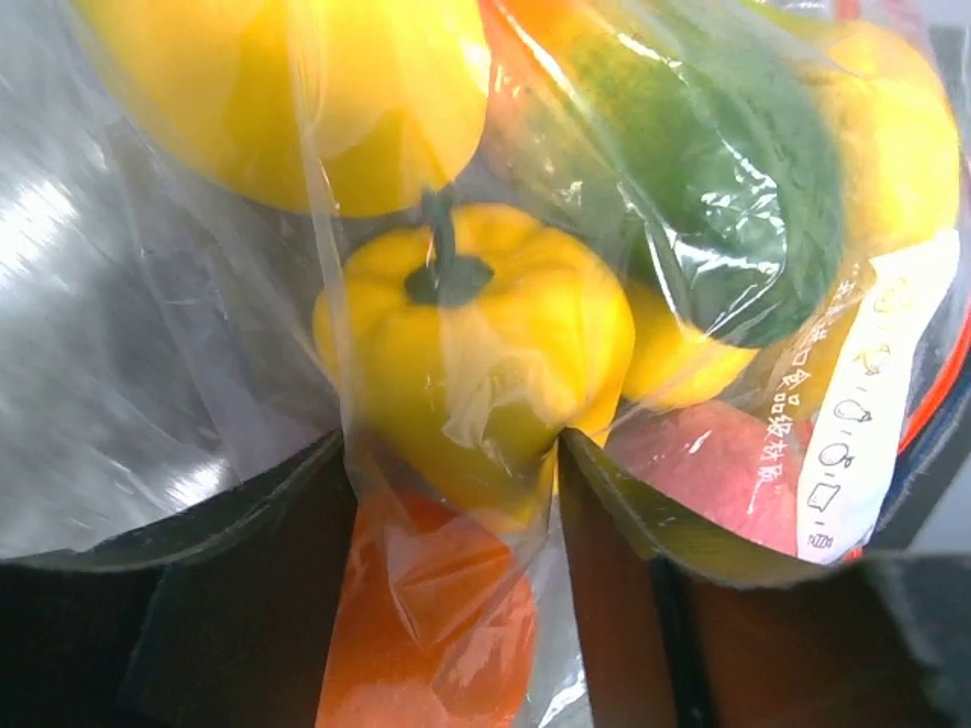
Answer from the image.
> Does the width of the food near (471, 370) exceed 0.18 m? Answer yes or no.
no
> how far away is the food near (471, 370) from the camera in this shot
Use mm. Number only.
127
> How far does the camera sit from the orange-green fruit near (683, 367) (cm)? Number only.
15.9
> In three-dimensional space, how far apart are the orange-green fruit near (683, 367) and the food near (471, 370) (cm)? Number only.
6.5
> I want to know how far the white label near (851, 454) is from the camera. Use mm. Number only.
171
